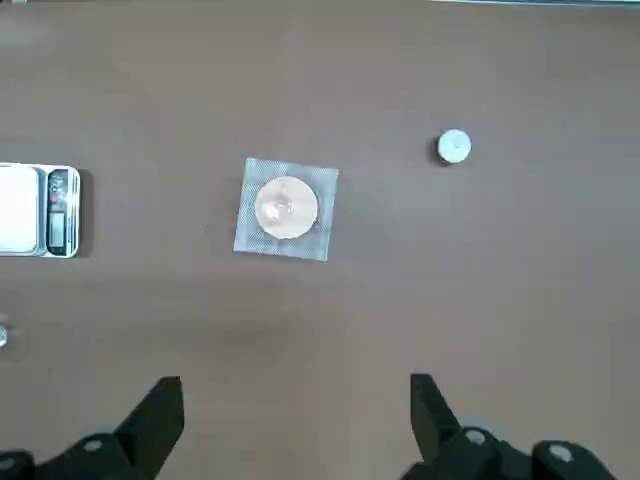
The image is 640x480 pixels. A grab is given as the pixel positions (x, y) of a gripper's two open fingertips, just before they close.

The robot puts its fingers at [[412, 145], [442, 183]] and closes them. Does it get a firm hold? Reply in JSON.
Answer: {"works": false, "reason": "misses"}

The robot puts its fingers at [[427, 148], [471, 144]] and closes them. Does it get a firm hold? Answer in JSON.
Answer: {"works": true}

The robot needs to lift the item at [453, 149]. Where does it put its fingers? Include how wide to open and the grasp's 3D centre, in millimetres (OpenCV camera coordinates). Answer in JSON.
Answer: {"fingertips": [[438, 130], [460, 167]], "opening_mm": 71, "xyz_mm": [211, -153, 637]}

